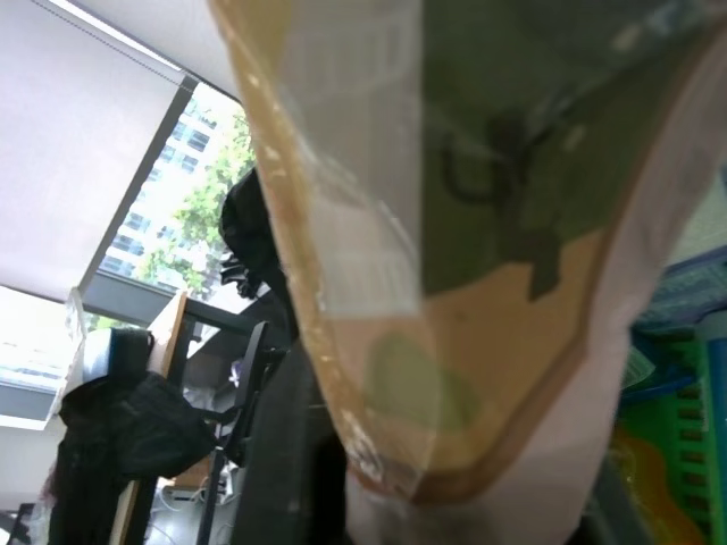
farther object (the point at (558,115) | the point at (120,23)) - the point at (120,23)
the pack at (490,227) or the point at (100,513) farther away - the point at (100,513)
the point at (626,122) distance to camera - 1.9 inches
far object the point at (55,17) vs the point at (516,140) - the point at (55,17)
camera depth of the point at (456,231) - 2.0 inches
